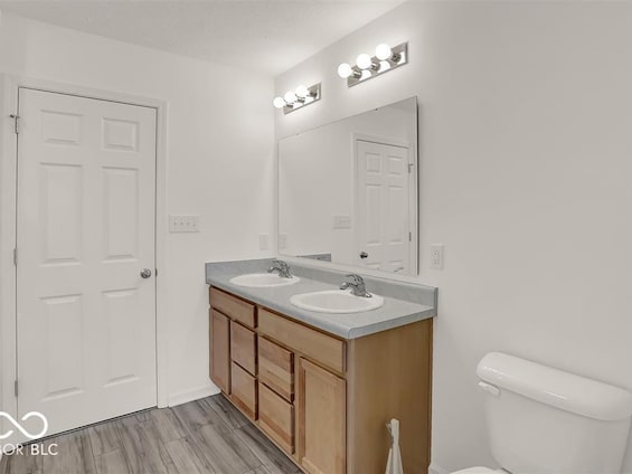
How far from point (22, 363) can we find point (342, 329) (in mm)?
1851

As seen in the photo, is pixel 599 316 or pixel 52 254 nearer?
pixel 599 316

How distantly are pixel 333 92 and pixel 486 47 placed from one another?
98 cm

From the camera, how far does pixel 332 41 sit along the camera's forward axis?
7.54ft

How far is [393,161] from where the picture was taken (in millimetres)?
1951

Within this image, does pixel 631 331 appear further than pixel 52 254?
No

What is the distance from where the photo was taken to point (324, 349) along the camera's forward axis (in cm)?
160

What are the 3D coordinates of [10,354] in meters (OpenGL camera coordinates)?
(-1.65, -0.64, -2.05)

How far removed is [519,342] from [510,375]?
206 millimetres

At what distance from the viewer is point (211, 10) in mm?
1965

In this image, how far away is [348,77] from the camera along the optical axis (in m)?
2.19

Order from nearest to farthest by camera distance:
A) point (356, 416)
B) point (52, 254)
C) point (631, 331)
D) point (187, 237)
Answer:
point (631, 331) < point (356, 416) < point (52, 254) < point (187, 237)

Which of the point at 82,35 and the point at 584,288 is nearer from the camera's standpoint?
the point at 584,288

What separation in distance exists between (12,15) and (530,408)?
9.73 ft

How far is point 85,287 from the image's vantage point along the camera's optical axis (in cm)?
225

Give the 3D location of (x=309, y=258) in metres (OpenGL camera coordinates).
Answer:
(-0.05, -0.15, -2.58)

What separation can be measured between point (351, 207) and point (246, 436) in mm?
1445

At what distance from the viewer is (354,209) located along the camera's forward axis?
2224 mm

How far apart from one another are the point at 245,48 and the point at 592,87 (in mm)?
1901

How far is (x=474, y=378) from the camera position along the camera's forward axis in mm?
1622

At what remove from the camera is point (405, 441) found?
5.52 feet

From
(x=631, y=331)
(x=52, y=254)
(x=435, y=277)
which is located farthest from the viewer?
(x=52, y=254)

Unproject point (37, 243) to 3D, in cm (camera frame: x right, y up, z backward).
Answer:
(-154, -3, -211)
